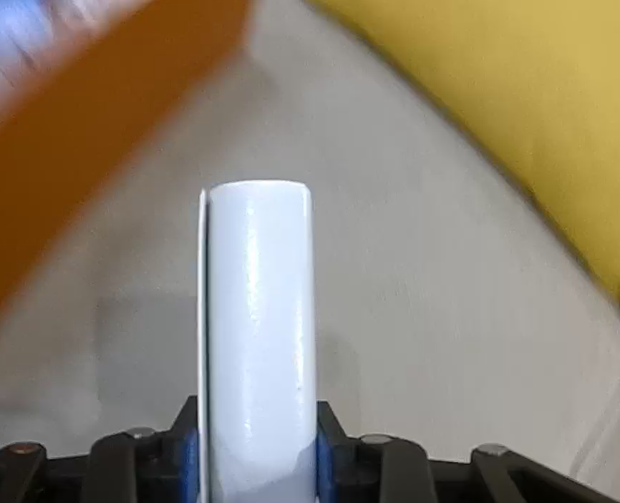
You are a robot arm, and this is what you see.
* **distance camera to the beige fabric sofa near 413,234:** 25.3 centimetres
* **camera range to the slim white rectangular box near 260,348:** 10.7 centimetres
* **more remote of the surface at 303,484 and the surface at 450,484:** the surface at 303,484
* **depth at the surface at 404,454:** 8.8 centimetres
